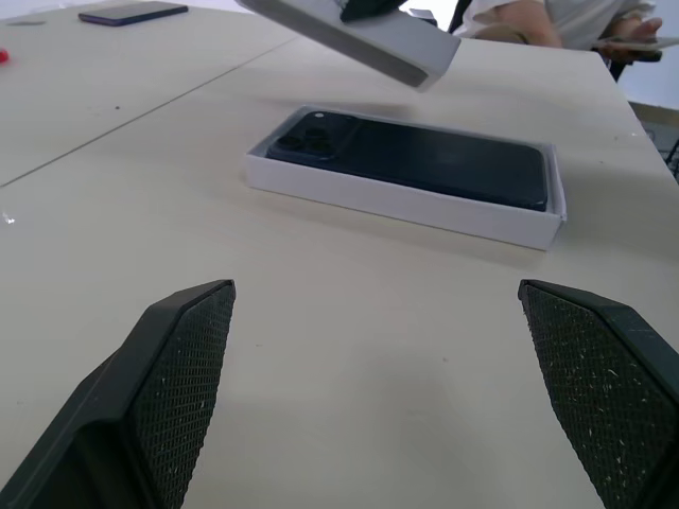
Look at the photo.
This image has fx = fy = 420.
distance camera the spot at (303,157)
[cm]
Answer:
23.5 cm.
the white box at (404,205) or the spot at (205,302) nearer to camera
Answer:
The spot at (205,302).
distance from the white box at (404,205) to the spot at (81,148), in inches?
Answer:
8.7 in.
